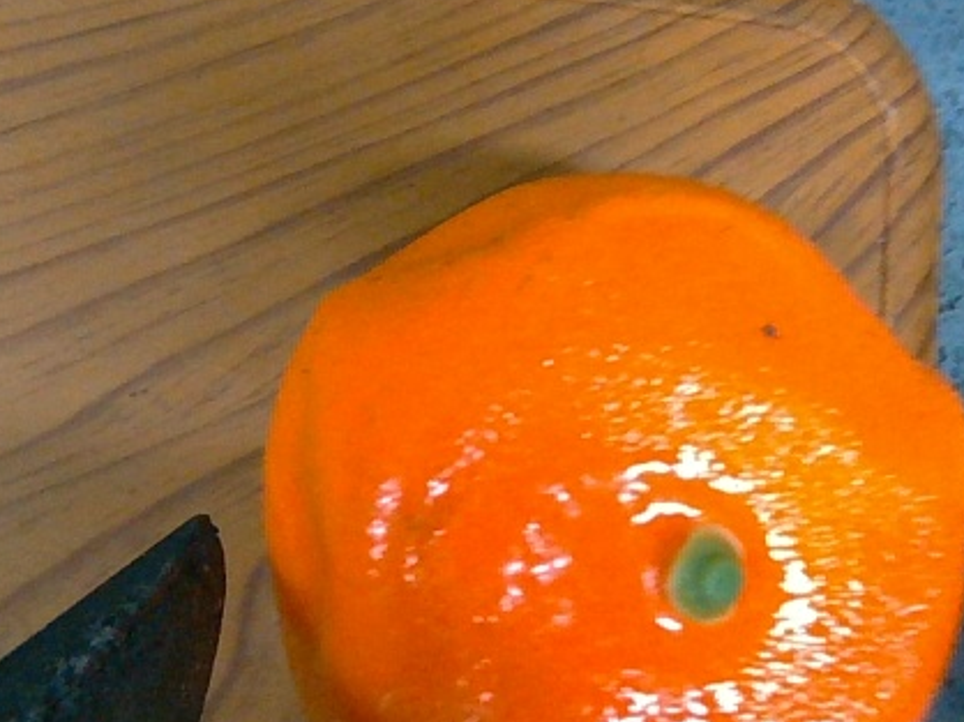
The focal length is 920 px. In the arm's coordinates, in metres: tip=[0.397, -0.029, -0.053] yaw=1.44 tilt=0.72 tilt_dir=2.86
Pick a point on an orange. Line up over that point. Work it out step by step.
Orange: pixel (621, 499)
Spot straight below the gripper: (608, 554)
Gap right in the image: about -0.007 m
Gap up in the image: about 0.004 m
Image right, in the arm's axes = (cos(yaw), sin(yaw)) = (cos(1.44), sin(1.44)) = (0.130, 0.991)
Image up, in the arm's axes = (-sin(yaw), cos(yaw)) = (-0.991, 0.130)
Move = gap right * image right + gap up * image up = -0.007 * (0.130, 0.991) + 0.004 * (-0.991, 0.130) = (-0.005, -0.006) m
Goal = tip + move = (0.397, -0.029) + (-0.005, -0.006) = (0.392, -0.035) m
Distance to move = sqrt((-0.005)^2 + (-0.006)^2) = 0.008 m
Lined up before the move (within 0.02 m)? 0.008 < 0.02, so yes
